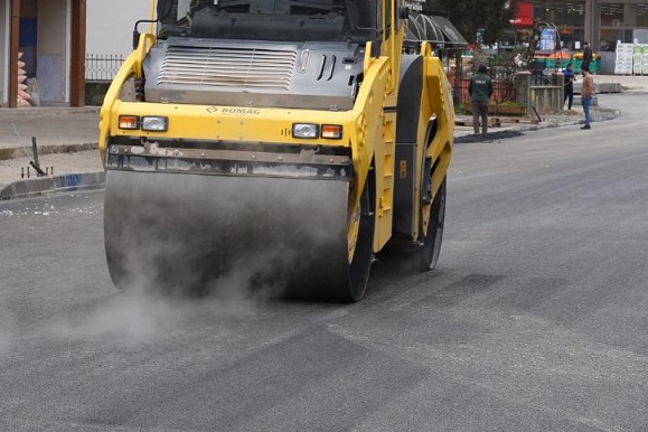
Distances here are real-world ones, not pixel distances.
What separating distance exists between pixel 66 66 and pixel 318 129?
1210 inches

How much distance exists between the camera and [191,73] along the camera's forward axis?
11.3 m

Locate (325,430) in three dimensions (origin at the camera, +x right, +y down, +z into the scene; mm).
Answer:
(5, 978, 7707)

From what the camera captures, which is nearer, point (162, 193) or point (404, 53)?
point (162, 193)

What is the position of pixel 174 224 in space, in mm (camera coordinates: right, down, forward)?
(-979, 54, 10943)

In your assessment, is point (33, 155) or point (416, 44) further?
point (33, 155)

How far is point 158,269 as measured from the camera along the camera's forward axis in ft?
36.6

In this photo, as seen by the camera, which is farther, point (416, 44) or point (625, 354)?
point (416, 44)

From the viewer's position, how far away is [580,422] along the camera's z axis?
8.15 meters

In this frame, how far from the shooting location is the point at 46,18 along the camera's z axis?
40.6 meters

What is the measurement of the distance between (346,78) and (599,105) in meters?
43.3

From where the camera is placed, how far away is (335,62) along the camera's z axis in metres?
11.4

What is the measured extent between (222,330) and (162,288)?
4.15 feet

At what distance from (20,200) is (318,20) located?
923 centimetres

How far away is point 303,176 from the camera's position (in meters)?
10.8

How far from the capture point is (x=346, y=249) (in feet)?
35.9

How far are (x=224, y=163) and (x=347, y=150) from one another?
2.64ft

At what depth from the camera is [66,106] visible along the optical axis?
4034cm

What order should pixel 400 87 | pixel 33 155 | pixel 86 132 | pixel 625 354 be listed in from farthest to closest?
1. pixel 86 132
2. pixel 33 155
3. pixel 400 87
4. pixel 625 354

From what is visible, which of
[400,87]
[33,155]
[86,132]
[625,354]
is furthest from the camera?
[86,132]

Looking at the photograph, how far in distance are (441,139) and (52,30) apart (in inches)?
1100

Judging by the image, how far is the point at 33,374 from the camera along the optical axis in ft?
28.8

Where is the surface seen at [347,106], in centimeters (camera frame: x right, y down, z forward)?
(16, -73, 1114)
